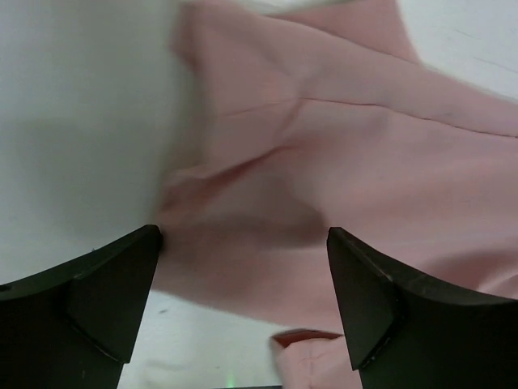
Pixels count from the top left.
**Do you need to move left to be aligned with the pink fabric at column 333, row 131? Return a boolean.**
false

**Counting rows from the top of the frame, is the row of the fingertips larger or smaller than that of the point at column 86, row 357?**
smaller

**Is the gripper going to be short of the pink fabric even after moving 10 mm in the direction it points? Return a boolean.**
true

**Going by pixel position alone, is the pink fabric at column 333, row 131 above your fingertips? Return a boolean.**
true

